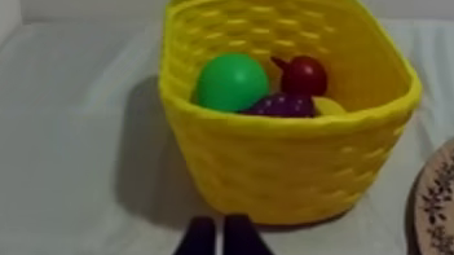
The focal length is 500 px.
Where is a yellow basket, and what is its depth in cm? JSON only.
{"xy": [283, 170], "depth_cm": 33.3}
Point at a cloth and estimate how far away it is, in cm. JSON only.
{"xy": [21, 237], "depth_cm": 37.8}
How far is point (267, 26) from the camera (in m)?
0.514
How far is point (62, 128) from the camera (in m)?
0.501
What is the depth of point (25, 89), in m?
0.569
